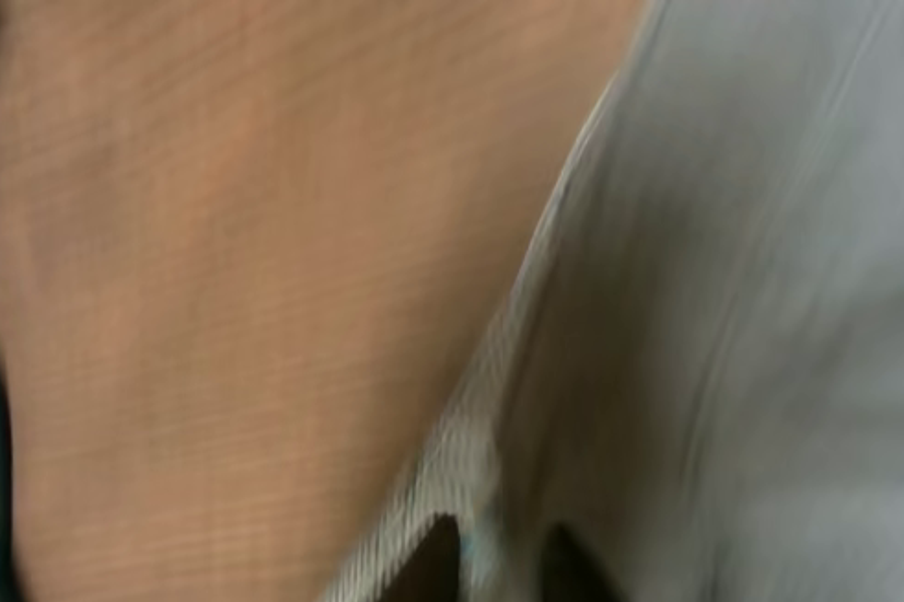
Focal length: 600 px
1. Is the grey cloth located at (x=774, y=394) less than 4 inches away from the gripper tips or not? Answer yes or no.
yes
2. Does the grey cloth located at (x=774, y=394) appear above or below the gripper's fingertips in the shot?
above
